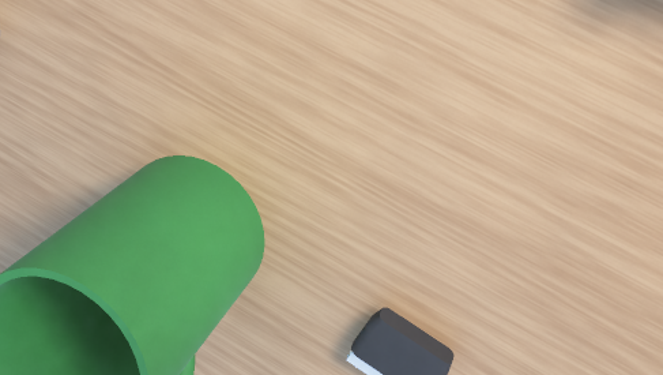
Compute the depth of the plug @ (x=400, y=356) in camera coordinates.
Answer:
about 33.2 centimeters
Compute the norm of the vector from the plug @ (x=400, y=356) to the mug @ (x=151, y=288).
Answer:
about 11.7 centimeters
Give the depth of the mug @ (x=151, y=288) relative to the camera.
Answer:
about 26.2 centimeters
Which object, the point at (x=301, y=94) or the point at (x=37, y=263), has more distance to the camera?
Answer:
the point at (x=301, y=94)
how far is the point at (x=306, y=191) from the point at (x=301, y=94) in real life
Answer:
about 4.1 centimeters
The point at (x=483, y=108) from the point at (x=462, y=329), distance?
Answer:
about 9.3 centimeters
